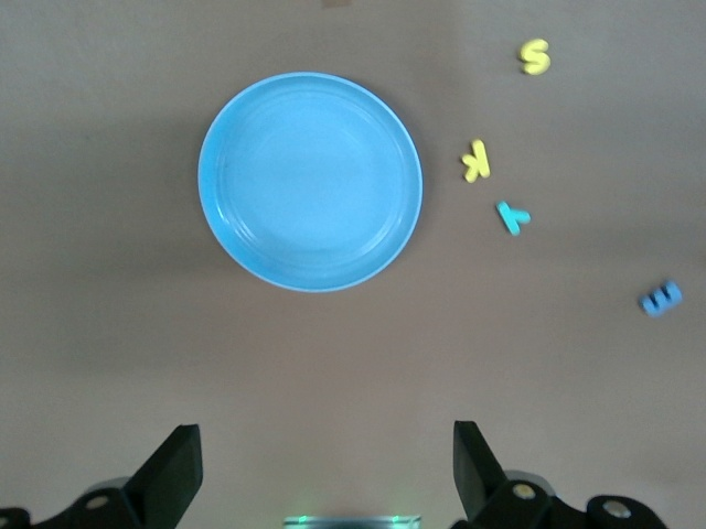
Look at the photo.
For point (x=298, y=453) versus the blue plate at (x=310, y=181), the deeper object is point (x=298, y=453).
The actual distance between point (x=89, y=272) and the blue plate at (x=310, y=181) is close to 25.2 cm.
The camera sees point (x=47, y=92) at a depth of 36.6 cm.
